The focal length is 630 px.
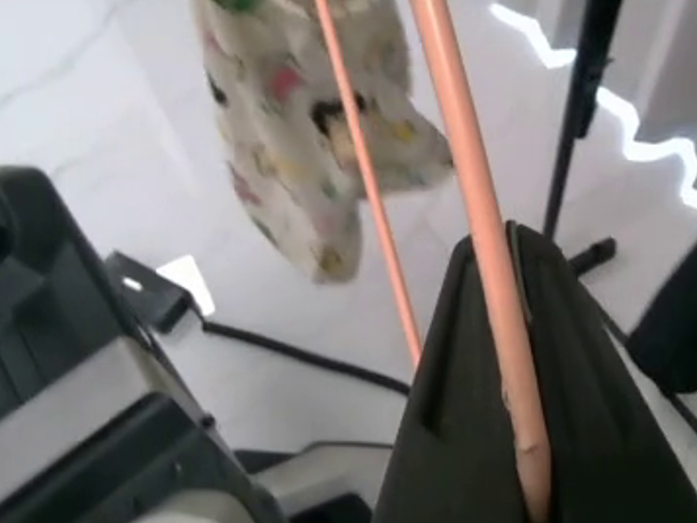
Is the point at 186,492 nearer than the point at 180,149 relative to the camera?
Yes

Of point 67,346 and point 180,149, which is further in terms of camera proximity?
point 180,149

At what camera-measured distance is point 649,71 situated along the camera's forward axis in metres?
1.27

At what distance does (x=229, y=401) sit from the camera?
1.24 m

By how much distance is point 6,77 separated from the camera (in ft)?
5.88

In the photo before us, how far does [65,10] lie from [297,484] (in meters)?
1.57

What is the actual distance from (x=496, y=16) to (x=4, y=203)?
1.40 meters

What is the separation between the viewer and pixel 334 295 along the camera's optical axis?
4.274 ft

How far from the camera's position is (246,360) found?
1271mm

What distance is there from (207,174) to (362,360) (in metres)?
0.58

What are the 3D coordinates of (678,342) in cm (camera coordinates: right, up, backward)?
(40.3, -9.9, -71.4)

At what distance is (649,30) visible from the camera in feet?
4.17

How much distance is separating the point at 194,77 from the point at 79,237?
3.969ft

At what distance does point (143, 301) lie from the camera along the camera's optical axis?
1.33 m

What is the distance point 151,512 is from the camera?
425 millimetres

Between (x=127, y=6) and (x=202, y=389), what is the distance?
1141mm

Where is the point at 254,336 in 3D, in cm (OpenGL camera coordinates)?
(-17.6, -14.8, -128.5)

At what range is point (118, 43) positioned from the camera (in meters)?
1.75

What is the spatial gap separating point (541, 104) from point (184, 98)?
0.87 meters

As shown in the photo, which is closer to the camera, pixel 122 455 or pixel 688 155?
pixel 122 455

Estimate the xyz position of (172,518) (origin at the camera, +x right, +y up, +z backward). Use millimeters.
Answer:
(-107, -160, -412)
